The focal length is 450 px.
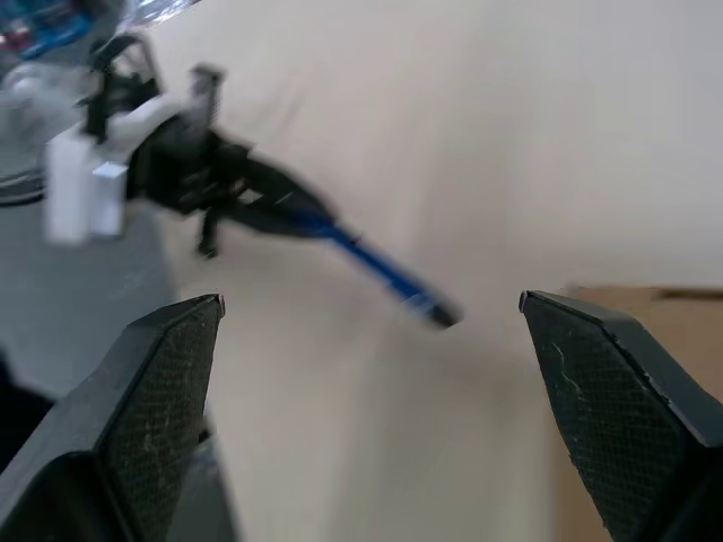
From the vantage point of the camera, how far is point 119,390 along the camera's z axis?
0.060m

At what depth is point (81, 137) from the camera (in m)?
0.200

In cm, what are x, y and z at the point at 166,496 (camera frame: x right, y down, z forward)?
(-2.9, 3.5, 6.8)

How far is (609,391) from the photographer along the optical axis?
0.069m

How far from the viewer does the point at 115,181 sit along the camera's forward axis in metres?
0.201

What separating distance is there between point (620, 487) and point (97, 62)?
270mm

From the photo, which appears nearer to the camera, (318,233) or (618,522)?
(618,522)

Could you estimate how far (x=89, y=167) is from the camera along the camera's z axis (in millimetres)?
197

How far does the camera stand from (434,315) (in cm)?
19.7

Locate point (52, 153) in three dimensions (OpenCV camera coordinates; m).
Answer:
(-0.133, -0.051, 0.195)

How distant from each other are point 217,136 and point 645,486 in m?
0.226

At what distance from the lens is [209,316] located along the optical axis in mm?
93

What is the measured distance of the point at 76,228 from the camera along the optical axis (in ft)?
0.662

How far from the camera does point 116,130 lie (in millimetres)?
204

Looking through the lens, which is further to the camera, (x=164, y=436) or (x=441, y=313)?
(x=441, y=313)

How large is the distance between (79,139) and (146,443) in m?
0.184

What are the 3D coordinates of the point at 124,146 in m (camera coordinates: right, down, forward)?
(-0.106, -0.057, 0.206)

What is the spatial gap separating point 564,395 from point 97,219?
20.5 cm

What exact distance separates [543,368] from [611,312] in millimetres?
21

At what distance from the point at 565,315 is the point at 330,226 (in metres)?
0.155

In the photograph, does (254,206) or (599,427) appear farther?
(254,206)
